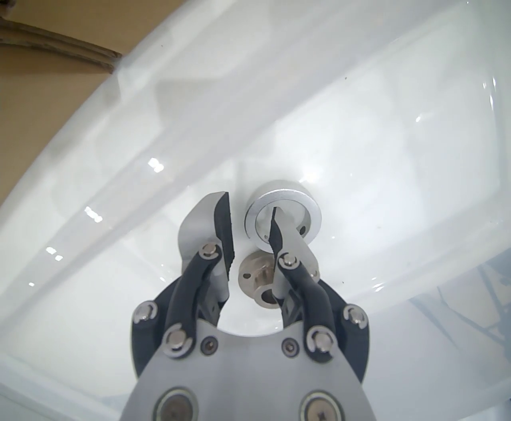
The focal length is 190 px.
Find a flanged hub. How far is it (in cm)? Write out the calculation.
Pixel: (255, 279)
Edge pixels: (254, 252), (259, 305)
Size in pixels = sqrt((259 - 254)**2 + (305 - 252)**2) = 53 px
Real size ~ 4.2 cm
Depth = focal length * real size / size in pixels = 190 * 4.2 / 53 = 15.1 cm
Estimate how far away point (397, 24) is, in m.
0.087
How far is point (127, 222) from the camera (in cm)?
14.4
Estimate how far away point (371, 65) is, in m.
0.096
